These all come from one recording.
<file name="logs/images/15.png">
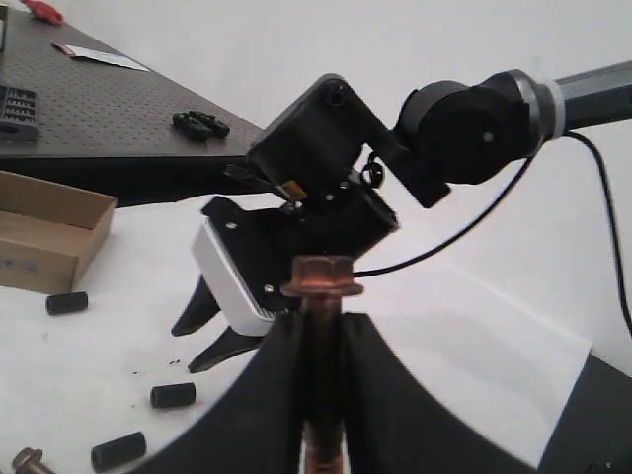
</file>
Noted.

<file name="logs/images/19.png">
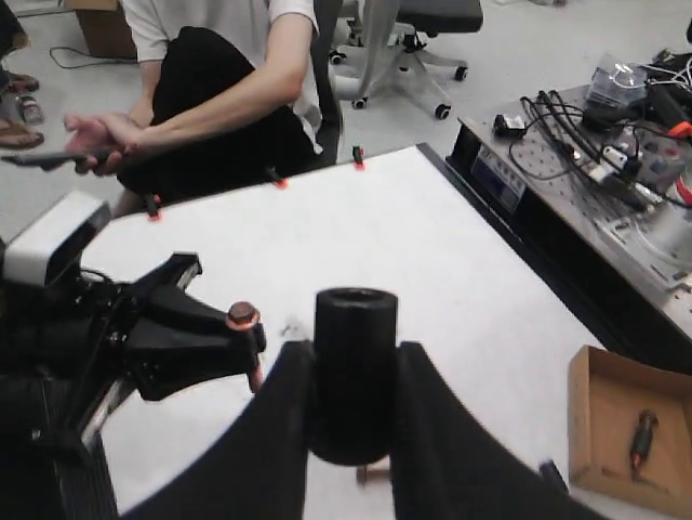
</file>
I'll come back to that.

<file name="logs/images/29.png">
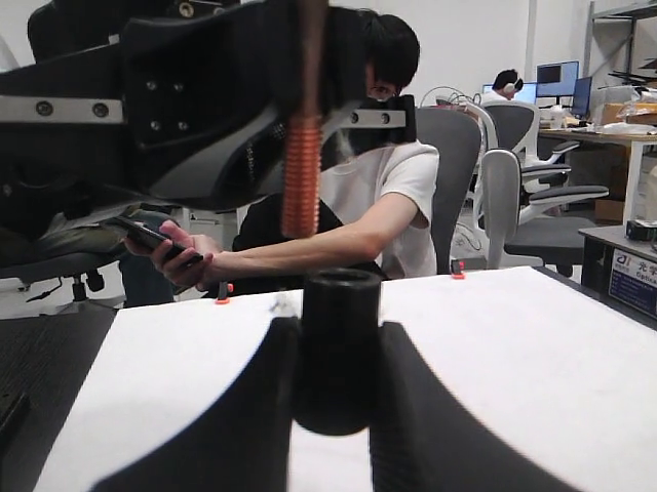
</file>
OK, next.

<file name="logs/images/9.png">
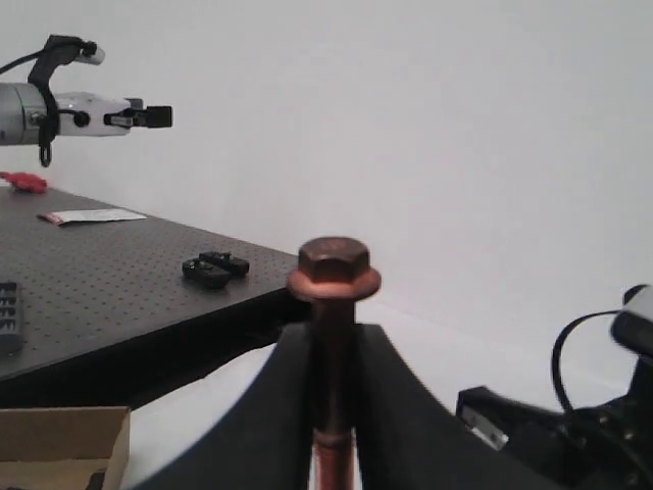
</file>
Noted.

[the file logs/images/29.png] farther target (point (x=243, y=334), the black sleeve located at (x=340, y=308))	Point (x=243, y=334).
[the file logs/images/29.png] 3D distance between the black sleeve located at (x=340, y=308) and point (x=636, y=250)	68.3 centimetres.
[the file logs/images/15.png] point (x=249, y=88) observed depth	108.3 centimetres.
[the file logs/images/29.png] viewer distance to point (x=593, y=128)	342.7 centimetres.
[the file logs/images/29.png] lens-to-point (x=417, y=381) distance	8.8 centimetres.
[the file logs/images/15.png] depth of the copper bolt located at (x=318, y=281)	11.1 centimetres.
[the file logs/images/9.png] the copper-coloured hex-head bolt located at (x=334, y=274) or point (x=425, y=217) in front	The copper-coloured hex-head bolt located at (x=334, y=274).
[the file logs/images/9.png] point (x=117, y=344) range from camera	56.4 centimetres.
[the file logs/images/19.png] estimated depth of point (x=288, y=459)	7.1 centimetres.
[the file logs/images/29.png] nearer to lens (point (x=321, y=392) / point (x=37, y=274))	Point (x=321, y=392).
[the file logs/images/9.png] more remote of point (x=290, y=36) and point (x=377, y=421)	Point (x=290, y=36).
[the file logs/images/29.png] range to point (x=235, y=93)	12.6 centimetres.
